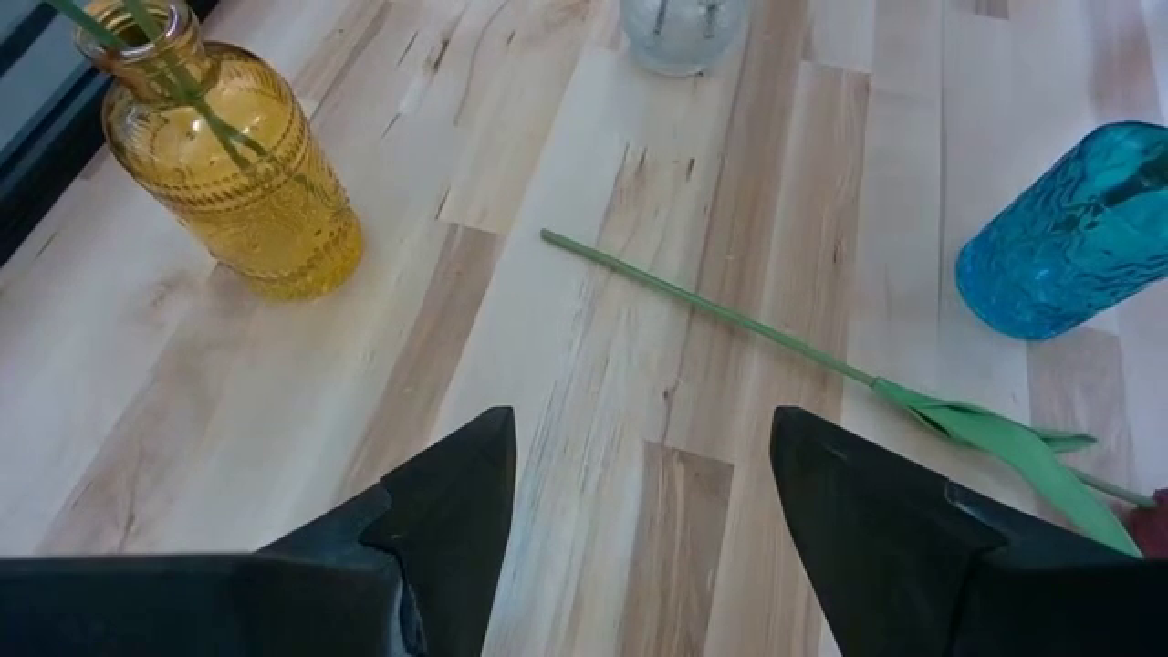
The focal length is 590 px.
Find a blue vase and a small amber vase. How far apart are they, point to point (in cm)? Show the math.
Blue vase: pixel (1068, 252), depth ~ 24.5 cm
Small amber vase: pixel (212, 143), depth ~ 20.4 cm
Difference in the image plane ~ 33.4 cm
Depth difference = 24.5 - 20.4 = 4.1 cm
Straight-line distance = sqrt(difference in the image plane**2 + depth difference**2) = sqrt(33.4**2 + 4.1**2) = 33.7 cm
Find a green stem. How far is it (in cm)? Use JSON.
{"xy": [566, 243], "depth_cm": 30.0}
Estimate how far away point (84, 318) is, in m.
0.272
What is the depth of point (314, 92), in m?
0.336
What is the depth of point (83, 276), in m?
0.281
